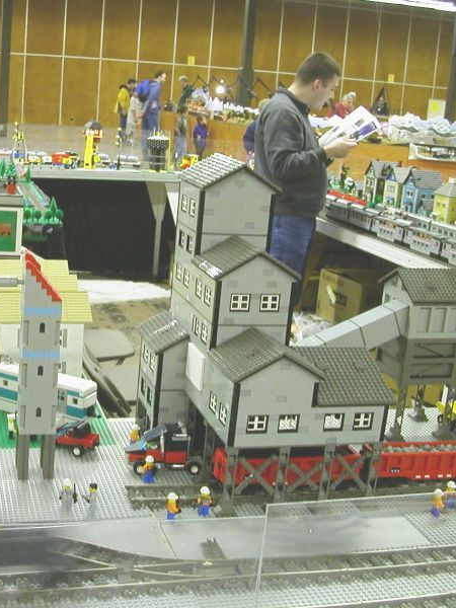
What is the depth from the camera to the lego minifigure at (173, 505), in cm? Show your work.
Opposite edges: (172, 491), (173, 519)
Physical size parallel to the image plane ≈ 3.9 cm
Size in pixels = √((173 − 172)² + (519 − 491)²) = 28 px
Focal length ≈ 870 px
Distance from the camera = focal length × physical size / size in pixels = 870 × 3.9 / 28 = 121.2 cm
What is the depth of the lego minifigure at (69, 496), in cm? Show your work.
Opposite edges: (65, 478), (70, 513)
Physical size parallel to the image plane ≈ 5.0 cm
Size in pixels = √((70 − 65)² + (513 − 478)²) = 35 px
Distance from the camera = focal length × physical size / size in pixels = 870 × 5.0 / 35 = 124.3 cm
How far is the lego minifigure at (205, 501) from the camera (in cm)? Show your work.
Opposite edges: (204, 485), (204, 517)
Physical size parallel to the image plane ≈ 4.5 cm
Size in pixels = 517 − 485 = 32 px
Distance from the camera = focal length × physical size / size in pixels = 870 × 4.5 / 32 = 122.3 cm
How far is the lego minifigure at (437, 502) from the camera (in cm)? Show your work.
Opposite edges: (439, 488), (436, 517)
Physical size parallel to the image plane ≈ 4.3 cm
Size in pixels = √((439 − 436)² + (517 − 488)²) = 29 px
Distance from the camera = focal length × physical size / size in pixels = 870 × 4.3 / 29 = 129.0 cm
